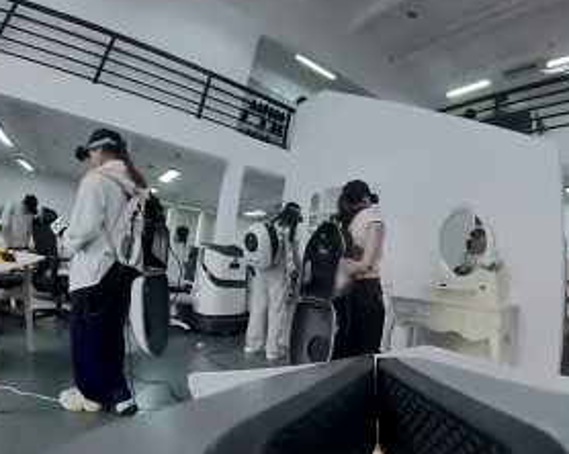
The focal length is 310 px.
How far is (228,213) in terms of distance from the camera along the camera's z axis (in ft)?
14.328

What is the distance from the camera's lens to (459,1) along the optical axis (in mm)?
4327

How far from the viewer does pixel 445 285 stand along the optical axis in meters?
2.339

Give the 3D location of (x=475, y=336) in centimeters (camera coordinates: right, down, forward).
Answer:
(119.7, 74.2, 169.1)

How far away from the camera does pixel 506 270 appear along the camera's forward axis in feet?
6.320

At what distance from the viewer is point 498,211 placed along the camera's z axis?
2.042 metres

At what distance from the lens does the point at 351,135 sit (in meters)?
3.723

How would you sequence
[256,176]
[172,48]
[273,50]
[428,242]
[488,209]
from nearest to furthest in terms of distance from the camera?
[488,209]
[428,242]
[172,48]
[256,176]
[273,50]

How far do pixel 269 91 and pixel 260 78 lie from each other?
33.8cm

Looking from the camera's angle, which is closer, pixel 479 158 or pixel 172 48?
pixel 479 158

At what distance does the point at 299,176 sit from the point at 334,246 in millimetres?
2965

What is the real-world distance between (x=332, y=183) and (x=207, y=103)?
2238 millimetres

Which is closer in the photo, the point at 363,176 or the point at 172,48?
the point at 363,176

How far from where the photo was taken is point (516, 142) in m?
1.954

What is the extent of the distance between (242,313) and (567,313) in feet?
11.809

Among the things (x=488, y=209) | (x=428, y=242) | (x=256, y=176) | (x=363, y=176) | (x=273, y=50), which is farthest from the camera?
(x=273, y=50)

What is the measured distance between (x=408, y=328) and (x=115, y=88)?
4281 millimetres

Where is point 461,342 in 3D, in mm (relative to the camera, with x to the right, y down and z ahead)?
(1354, 955, 2108)

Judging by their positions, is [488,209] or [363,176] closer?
[488,209]

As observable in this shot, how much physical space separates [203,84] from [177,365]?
145.18 inches

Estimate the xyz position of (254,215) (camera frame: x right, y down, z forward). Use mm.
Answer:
(-757, -283, 8033)

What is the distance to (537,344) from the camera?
5.403 ft

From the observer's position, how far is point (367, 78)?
6.026 metres
